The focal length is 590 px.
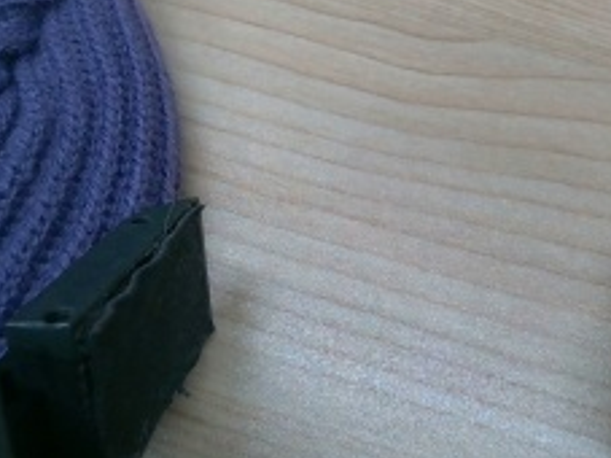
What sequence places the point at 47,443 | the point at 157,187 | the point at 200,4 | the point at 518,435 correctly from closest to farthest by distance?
the point at 47,443 < the point at 518,435 < the point at 157,187 < the point at 200,4

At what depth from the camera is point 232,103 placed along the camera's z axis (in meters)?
0.125

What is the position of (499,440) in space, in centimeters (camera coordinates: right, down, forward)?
(3.0, 3.3, 9.0)

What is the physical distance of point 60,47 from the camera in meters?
0.107

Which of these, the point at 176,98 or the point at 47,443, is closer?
the point at 47,443

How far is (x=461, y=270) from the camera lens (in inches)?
4.04

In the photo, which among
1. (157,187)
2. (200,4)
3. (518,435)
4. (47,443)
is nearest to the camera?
(47,443)

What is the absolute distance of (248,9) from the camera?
0.450 feet

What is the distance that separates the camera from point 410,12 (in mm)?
131

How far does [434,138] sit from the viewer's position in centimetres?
11.5

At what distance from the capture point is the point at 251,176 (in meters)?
0.117

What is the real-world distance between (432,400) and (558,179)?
49mm

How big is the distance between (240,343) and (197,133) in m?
0.045

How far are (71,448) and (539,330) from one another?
0.071m

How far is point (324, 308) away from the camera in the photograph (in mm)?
103

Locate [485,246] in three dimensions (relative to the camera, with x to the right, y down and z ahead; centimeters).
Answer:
(3.3, 0.3, 10.4)

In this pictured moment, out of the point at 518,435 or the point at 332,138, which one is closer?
the point at 518,435

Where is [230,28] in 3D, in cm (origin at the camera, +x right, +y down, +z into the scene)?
(-1.7, -4.6, 13.5)

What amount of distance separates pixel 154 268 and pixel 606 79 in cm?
9.9

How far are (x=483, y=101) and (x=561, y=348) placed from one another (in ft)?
0.174

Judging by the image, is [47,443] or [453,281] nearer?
[47,443]

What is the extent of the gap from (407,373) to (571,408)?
1.06 inches

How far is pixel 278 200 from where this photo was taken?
11.4cm
